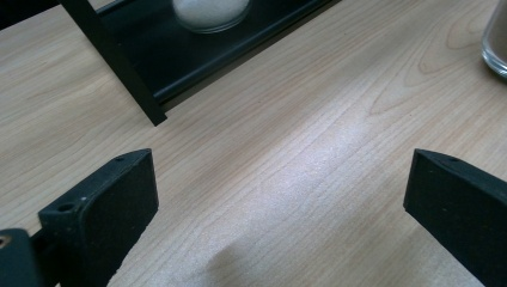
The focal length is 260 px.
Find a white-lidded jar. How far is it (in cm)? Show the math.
Pixel: (206, 16)
Opposite edges: (177, 16), (243, 16)
Apparent size = 243 - 177 = 66 px
Real size ≈ 5.2 cm
Depth = focal length * real size / apparent size = 260 * 5.2 / 66 = 20.5 cm
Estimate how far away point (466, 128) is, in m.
0.126
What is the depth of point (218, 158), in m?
0.146
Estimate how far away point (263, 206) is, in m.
0.123
